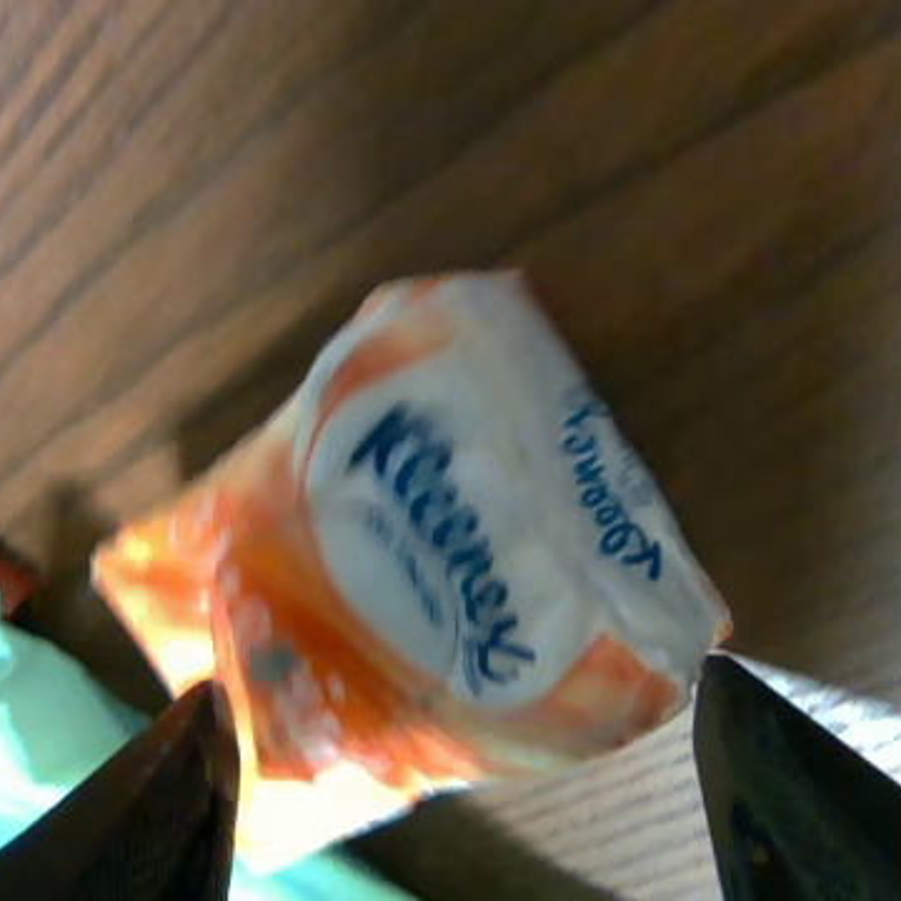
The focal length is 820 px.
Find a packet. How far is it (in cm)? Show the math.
Location: (416, 571)
Endpoints: (301, 385), (503, 774)
Apparent size = √((503 − 301)² + (774 − 385)²) = 438 px
Physical size ≈ 4.5 cm
Depth = focal length × physical size ÷ apparent size = 820 × 4.5 ÷ 438 = 8.4 cm
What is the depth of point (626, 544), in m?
0.09
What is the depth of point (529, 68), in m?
0.10
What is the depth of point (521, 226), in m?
0.10
